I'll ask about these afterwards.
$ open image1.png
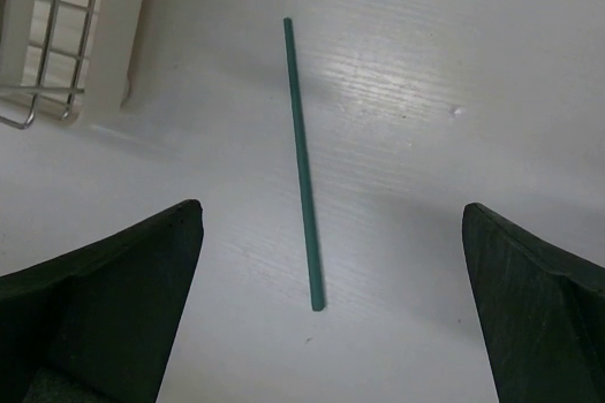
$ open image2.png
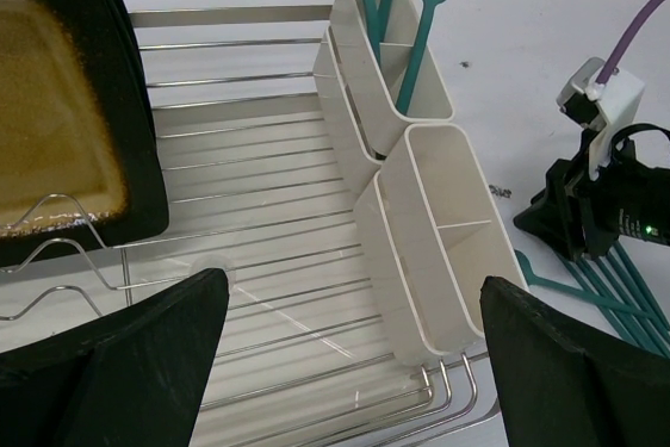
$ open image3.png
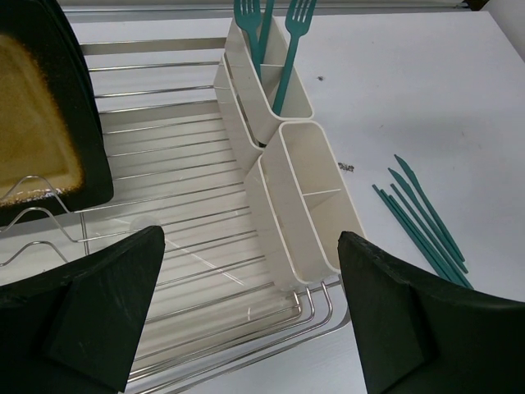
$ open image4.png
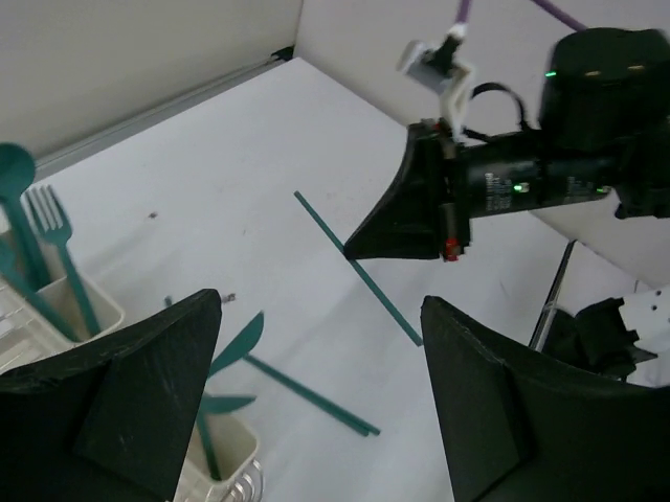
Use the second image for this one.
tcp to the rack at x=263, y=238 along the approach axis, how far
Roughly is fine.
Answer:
That'd be 16 cm.
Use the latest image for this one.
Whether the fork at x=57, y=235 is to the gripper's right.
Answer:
no
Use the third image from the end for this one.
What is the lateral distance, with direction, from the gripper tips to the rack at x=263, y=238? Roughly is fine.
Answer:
Maybe 9 cm to the left.
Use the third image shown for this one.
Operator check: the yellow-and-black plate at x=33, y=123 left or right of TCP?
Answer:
Left, as far as I can tell.
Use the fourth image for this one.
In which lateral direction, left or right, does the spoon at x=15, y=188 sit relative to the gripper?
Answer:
Going by the photo, left.
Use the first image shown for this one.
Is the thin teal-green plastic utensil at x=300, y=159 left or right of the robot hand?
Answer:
Left, that's it.
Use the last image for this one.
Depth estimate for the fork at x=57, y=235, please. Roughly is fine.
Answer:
It's about 32 cm away.
